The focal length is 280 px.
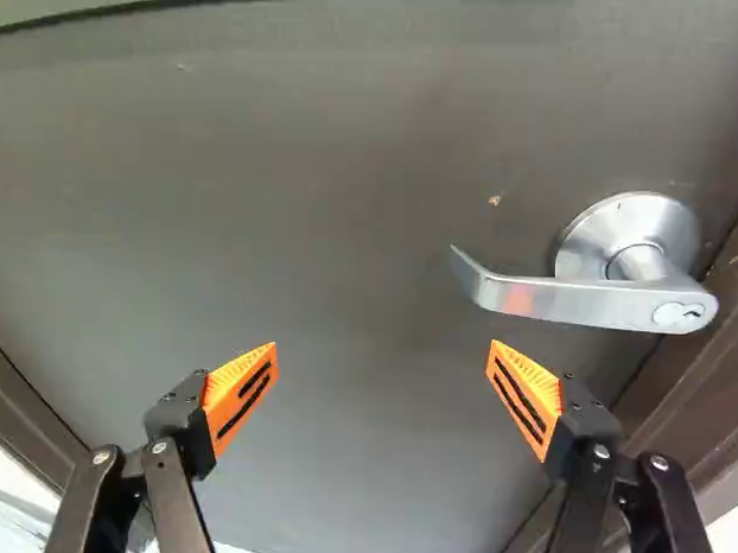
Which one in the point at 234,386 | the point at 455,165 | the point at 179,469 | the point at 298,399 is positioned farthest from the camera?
the point at 298,399

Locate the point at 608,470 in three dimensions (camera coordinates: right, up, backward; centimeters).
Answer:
(8.3, -6.8, -9.2)

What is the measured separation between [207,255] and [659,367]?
406 millimetres

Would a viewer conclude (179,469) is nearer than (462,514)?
Yes

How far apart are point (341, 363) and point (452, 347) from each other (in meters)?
0.121

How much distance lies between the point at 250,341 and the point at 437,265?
0.225 meters

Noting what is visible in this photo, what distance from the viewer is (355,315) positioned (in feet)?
0.886

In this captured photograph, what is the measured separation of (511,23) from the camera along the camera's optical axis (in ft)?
0.500

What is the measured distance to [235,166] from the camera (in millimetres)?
226

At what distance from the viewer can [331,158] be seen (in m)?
0.207

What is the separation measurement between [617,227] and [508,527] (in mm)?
468

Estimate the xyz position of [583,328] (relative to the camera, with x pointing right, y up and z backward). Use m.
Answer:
(0.179, -0.043, -0.229)

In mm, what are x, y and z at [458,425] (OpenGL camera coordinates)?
(102, -171, -314)

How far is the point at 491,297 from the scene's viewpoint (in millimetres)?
163

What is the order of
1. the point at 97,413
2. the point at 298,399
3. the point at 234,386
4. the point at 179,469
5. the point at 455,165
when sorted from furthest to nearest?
the point at 97,413, the point at 298,399, the point at 455,165, the point at 234,386, the point at 179,469

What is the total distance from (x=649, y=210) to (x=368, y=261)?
7.56 inches

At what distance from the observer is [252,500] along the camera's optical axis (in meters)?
0.532

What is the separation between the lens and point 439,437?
331 millimetres

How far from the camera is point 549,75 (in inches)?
6.27

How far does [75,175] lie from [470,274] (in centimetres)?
35.8

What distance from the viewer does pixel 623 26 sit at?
142 mm

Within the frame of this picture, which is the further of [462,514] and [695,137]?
[462,514]
